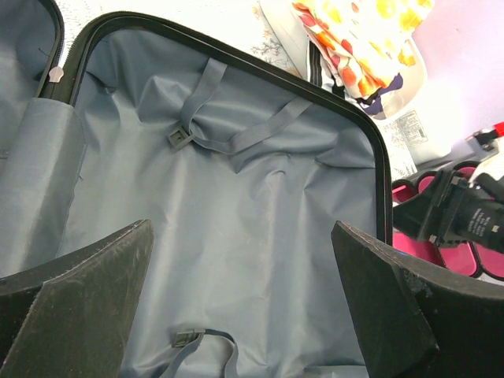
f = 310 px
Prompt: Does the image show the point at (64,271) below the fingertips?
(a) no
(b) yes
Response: b

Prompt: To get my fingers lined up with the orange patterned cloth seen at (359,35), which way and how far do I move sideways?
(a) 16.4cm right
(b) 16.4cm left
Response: a

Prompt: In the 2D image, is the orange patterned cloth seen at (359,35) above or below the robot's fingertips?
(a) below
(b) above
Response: b

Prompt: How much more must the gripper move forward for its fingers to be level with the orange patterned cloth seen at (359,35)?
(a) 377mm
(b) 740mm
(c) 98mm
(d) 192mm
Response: a

